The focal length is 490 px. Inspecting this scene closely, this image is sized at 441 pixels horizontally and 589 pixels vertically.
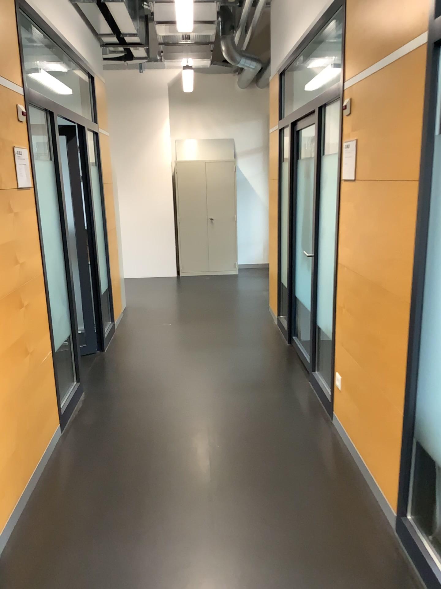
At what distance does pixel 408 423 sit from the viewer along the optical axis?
6.84 feet

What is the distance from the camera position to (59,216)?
11.9 ft

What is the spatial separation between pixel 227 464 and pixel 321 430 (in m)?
0.71

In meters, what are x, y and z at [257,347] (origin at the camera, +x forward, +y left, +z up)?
(4.70, -0.36, -0.57)

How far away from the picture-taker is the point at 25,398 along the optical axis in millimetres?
2529

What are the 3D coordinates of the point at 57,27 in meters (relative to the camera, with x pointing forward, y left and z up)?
(3.60, 1.19, 1.91)

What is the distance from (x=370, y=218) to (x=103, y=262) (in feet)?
9.72

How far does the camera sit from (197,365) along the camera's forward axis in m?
4.28

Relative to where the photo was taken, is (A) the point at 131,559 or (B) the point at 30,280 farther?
(B) the point at 30,280

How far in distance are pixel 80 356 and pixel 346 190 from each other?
2.86 meters

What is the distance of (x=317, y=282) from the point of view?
369 cm

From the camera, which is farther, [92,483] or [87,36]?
[87,36]

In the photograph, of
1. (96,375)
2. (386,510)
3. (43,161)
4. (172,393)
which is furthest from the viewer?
(96,375)

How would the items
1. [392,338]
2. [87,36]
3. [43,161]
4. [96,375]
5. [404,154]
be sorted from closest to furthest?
[404,154] → [392,338] → [43,161] → [96,375] → [87,36]

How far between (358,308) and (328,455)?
2.93 ft

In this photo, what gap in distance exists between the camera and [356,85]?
8.39 ft

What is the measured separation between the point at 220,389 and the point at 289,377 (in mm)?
592

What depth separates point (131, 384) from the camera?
3924 mm

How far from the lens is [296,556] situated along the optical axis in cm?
212

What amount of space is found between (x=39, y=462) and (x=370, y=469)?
5.84 ft

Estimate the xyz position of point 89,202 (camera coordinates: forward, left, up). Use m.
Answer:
(4.38, 1.16, 0.76)

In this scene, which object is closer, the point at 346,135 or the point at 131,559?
the point at 131,559

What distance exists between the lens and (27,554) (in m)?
2.15
